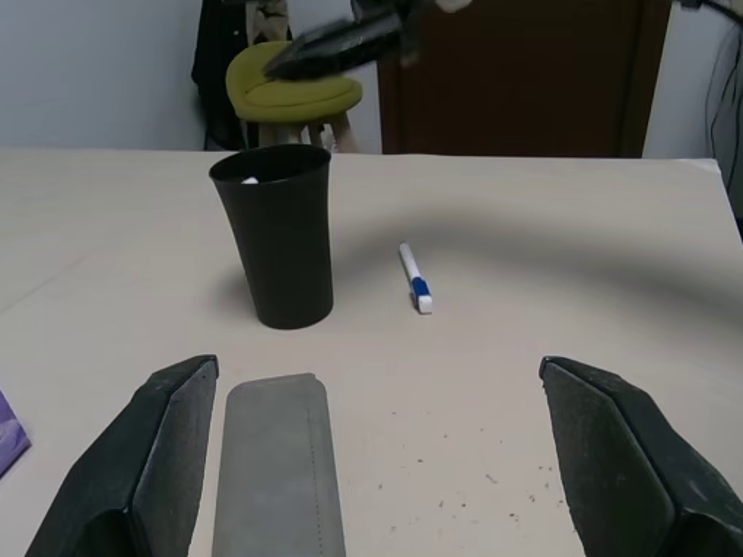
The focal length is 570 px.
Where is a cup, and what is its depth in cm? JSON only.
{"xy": [278, 215], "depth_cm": 36.0}
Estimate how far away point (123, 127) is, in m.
1.928
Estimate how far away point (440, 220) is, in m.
0.548
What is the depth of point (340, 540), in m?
0.253
